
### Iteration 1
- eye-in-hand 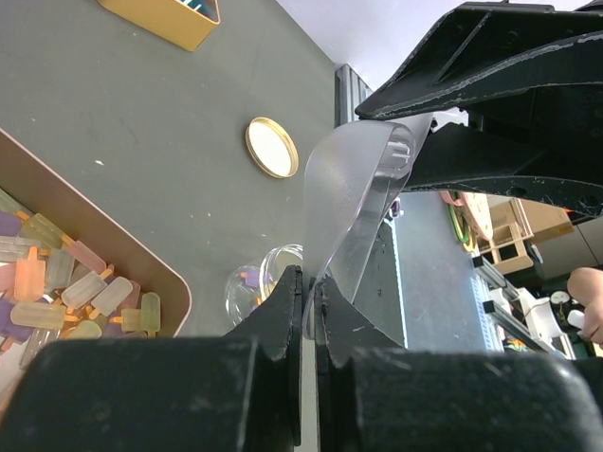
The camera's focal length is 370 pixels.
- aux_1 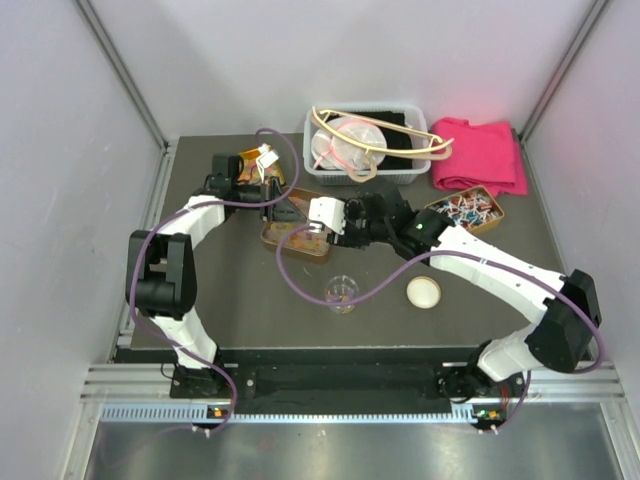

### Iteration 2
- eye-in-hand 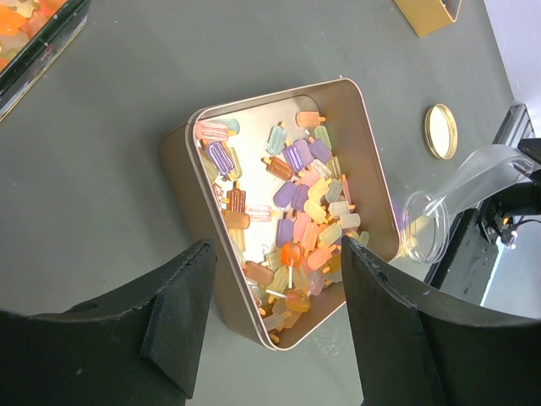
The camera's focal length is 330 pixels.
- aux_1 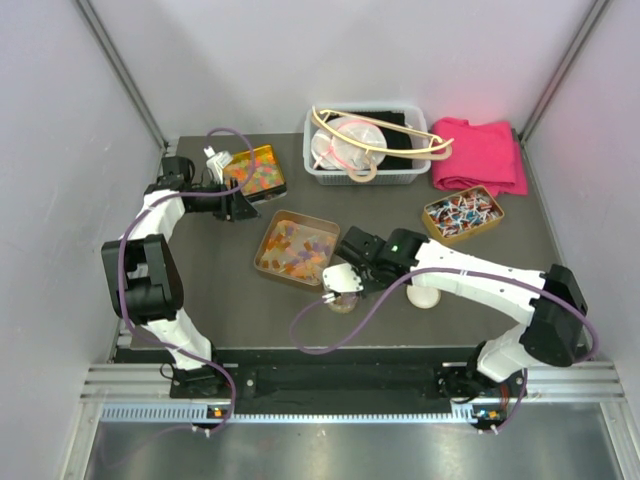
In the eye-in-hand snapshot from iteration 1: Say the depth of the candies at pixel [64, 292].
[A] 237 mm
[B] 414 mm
A
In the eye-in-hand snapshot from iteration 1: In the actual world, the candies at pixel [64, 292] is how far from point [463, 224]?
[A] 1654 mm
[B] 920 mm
B
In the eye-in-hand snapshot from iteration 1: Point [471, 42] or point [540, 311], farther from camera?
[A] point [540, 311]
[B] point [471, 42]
A
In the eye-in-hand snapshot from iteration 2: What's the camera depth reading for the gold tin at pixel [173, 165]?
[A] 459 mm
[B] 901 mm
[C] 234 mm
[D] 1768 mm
C
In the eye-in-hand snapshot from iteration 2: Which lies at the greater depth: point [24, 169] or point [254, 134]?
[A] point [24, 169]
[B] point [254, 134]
B
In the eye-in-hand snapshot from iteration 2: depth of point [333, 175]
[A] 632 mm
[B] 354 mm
B
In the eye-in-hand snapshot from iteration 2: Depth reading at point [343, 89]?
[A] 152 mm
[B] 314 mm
B
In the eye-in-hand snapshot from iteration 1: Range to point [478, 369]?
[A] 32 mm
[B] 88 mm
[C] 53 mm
A
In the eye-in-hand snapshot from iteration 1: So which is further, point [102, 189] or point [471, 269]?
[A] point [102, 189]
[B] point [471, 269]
B
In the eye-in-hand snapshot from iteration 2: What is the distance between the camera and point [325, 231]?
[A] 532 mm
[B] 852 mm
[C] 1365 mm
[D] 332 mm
D
